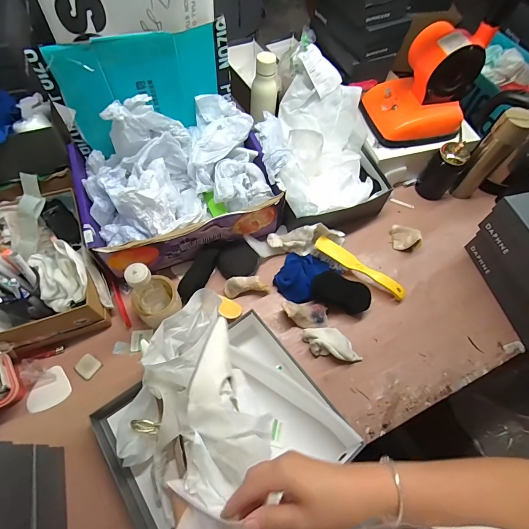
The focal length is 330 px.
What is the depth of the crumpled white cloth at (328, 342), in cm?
66.3
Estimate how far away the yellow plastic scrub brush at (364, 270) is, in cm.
74.7
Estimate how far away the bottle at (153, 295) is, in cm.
60.7
